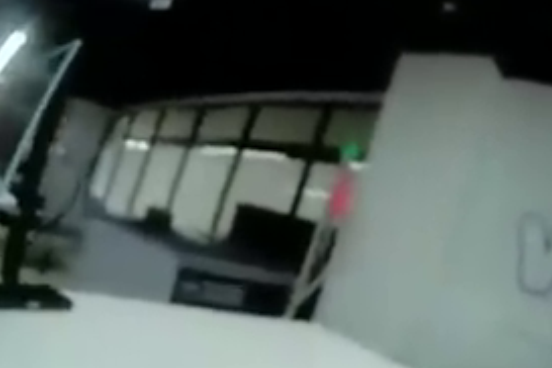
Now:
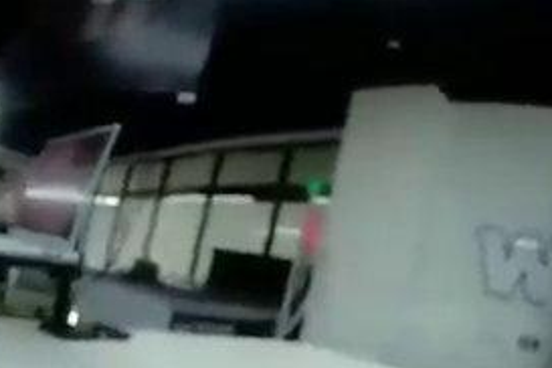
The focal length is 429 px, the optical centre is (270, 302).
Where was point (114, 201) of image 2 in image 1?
[144, 146]
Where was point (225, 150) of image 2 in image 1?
[261, 104]
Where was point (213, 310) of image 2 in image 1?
[224, 268]
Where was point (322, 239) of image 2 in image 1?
[351, 207]
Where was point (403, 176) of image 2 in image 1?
[445, 150]
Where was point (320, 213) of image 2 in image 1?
[352, 178]
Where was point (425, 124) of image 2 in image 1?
[475, 97]
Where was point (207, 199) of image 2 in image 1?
[237, 152]
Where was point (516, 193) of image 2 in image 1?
out of view
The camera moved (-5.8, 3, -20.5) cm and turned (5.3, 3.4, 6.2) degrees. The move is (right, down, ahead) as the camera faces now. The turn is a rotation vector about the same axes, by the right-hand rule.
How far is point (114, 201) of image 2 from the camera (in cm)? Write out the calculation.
In image 1: (144, 146)
Lens distortion: too large to triangulate
Depth by eye ~ 561.1 cm
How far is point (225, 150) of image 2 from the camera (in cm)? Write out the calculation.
In image 1: (261, 104)
Lens distortion: too large to triangulate
Depth by eye ~ 460.8 cm
